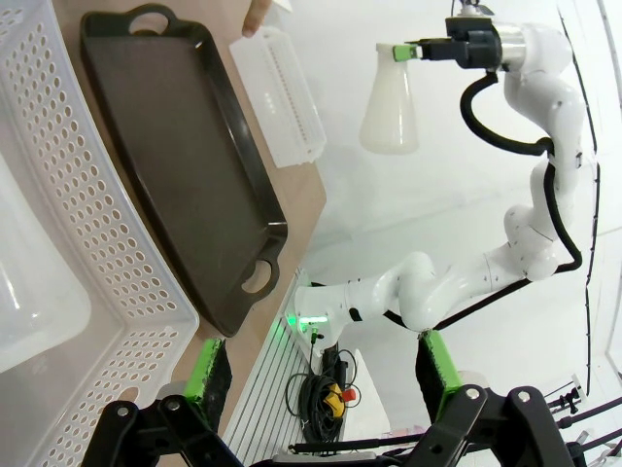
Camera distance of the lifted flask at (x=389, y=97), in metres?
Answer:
About 0.474 m.
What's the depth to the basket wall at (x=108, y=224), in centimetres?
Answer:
About 22.9 cm.
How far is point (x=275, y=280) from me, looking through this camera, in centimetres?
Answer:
About 49.4 cm.
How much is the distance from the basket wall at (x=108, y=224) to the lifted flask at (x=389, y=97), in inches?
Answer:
About 16.0 in.
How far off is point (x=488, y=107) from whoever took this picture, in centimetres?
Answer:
About 120.6 cm.
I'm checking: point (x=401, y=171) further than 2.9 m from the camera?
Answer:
No.
